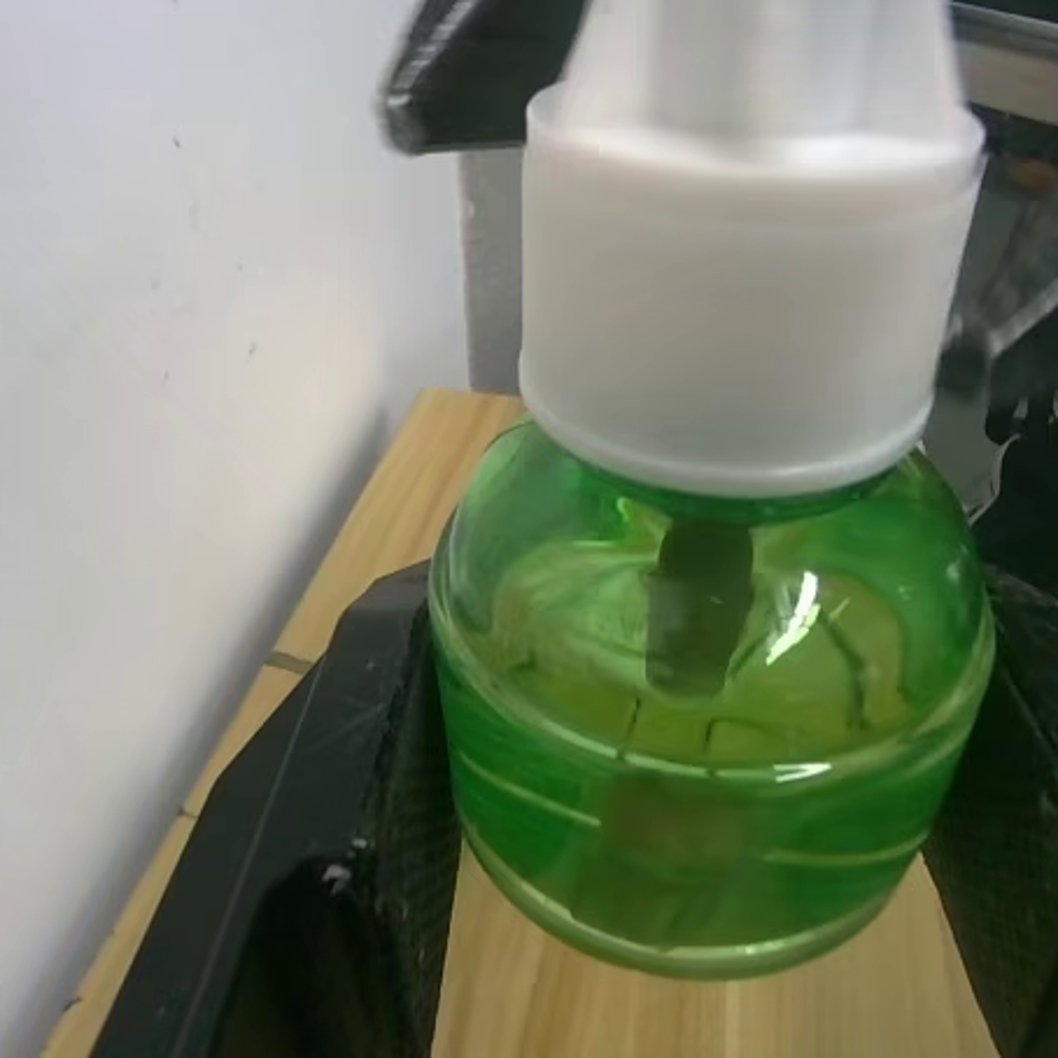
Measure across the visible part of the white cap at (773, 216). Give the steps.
Actual span ≈ 2.7 cm
Opposite edges: (524, 214), (969, 219)
Span in pixels = √((969 - 524)² + (219 - 214)²) = 445 px
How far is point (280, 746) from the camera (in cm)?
6.3
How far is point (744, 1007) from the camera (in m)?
0.285
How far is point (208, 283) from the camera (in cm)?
34.1
